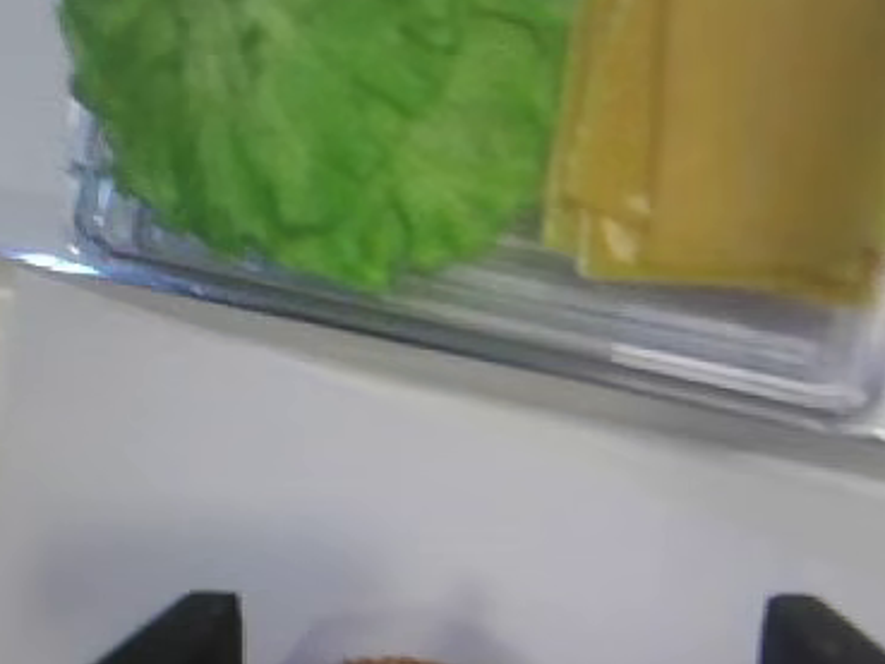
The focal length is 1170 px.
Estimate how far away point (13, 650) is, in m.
0.37
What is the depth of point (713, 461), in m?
0.31
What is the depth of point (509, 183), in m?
0.29
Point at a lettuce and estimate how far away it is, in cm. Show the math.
Pixel: (317, 82)
Edges: (77, 95), (557, 95)
Size in pixels = 557 − 77 = 480 px
True size ≈ 11.2 cm
Depth = focal length × true size / size in pixels = 1170 × 11.2 / 480 = 27.3 cm
